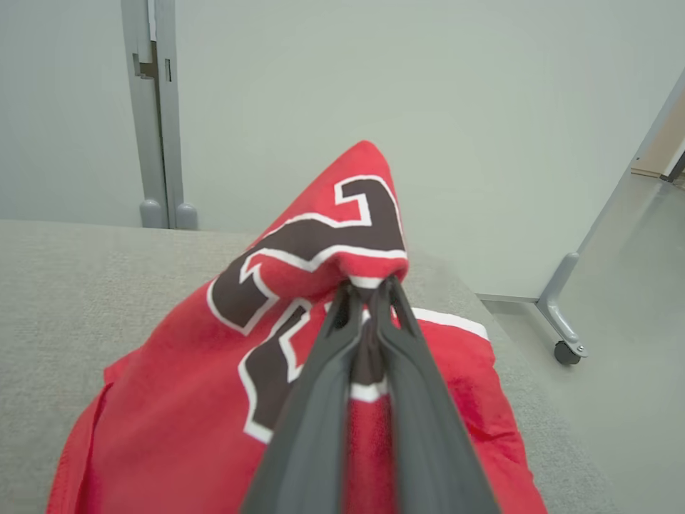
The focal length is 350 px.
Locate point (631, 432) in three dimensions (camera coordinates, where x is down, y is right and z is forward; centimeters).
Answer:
(44.0, 71.9, 83.3)

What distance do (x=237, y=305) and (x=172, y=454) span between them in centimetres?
5.5

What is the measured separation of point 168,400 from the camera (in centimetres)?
13.3

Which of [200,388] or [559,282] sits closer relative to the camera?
[200,388]

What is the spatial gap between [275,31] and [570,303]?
4.458ft

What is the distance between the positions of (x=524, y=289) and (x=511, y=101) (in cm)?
56.2

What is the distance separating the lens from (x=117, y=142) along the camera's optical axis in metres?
0.659

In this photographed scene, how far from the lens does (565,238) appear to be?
3.108 feet

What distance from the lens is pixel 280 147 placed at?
706 mm

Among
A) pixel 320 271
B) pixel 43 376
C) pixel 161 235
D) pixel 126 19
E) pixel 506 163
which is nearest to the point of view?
pixel 320 271

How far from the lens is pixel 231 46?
60.1cm

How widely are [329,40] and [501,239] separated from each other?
24.90 inches

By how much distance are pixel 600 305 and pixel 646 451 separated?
66.2 centimetres

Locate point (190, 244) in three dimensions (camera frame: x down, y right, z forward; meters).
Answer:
(-0.014, -0.172, 0.403)

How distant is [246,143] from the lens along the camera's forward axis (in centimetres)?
69.2

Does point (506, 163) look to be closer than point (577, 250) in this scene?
Yes

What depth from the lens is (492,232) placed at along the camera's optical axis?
2.948 ft

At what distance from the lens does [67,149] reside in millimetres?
651

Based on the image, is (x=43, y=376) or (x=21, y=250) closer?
(x=43, y=376)

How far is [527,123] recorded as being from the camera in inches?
29.38

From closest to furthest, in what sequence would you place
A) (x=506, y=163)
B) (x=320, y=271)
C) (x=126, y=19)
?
1. (x=320, y=271)
2. (x=126, y=19)
3. (x=506, y=163)

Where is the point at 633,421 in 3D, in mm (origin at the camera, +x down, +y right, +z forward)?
(424, 749, 860)

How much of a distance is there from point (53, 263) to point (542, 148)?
89.2 centimetres
